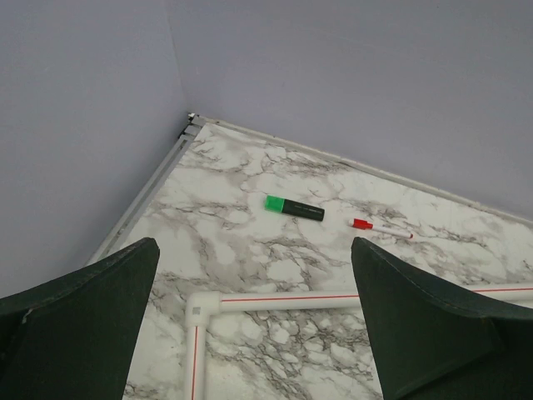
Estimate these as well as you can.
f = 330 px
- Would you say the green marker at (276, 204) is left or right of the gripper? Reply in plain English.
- To center on the green marker at (276, 204), the arm must translate right.
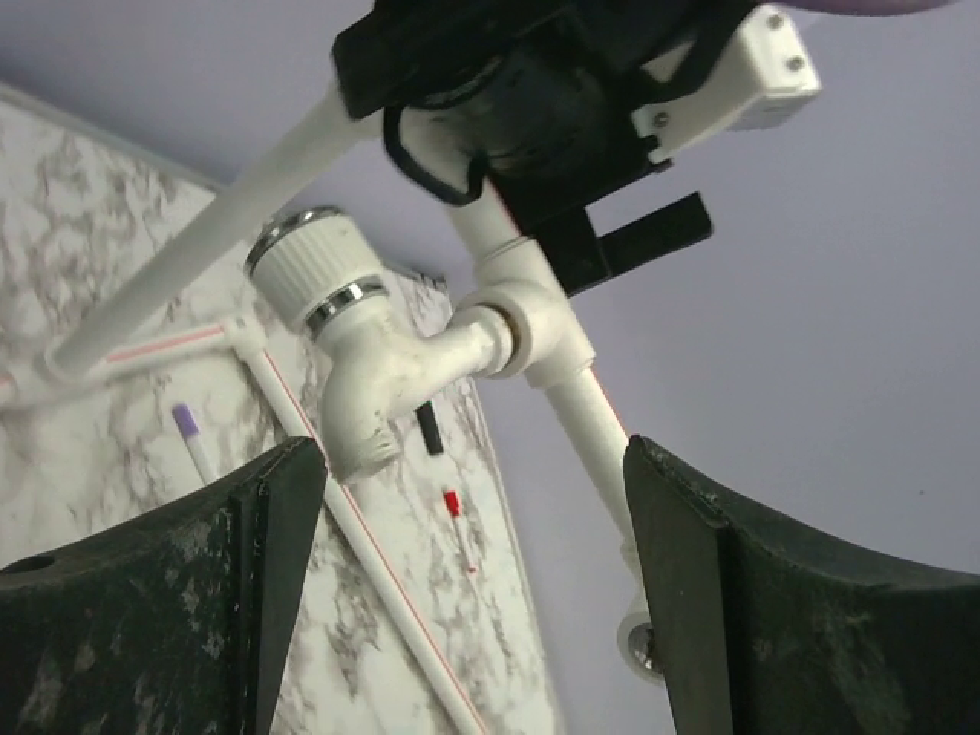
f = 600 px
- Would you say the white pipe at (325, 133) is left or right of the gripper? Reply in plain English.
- To center on the white pipe at (325, 133), the arm must translate left.
